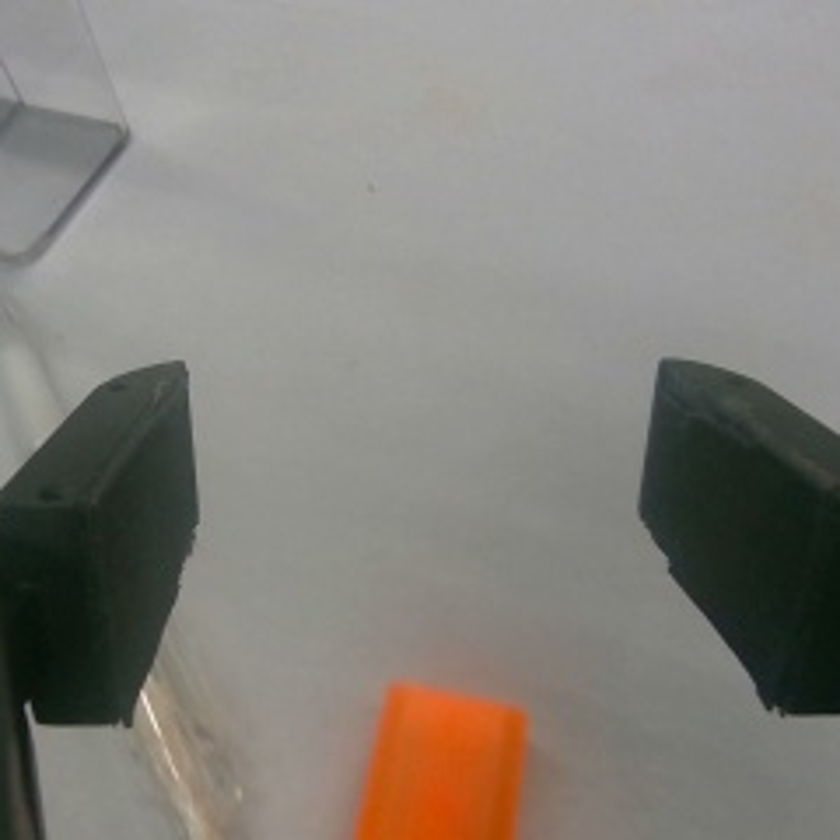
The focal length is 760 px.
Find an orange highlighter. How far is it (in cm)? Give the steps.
Position in the image: (453, 740)
Edge pixels: (374, 760), (519, 781)
Apparent span = √((519 − 374)² + (781 − 760)²) = 147 px
Real span ≈ 2.3 cm
Depth = focal length × real span / apparent span = 760 × 2.3 / 147 = 11.9 cm
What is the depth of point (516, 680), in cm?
14.2
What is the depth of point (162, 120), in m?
0.232
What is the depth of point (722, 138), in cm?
21.2
